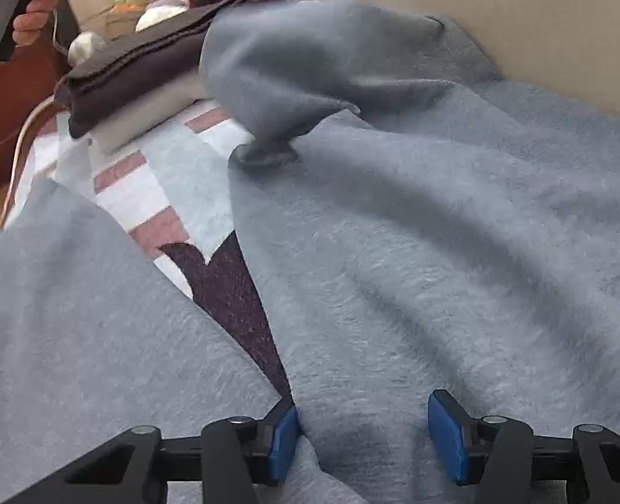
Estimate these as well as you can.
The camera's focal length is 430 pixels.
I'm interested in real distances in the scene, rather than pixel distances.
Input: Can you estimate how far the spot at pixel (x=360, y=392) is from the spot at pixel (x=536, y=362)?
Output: ~60mm
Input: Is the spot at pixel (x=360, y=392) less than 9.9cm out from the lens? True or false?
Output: false
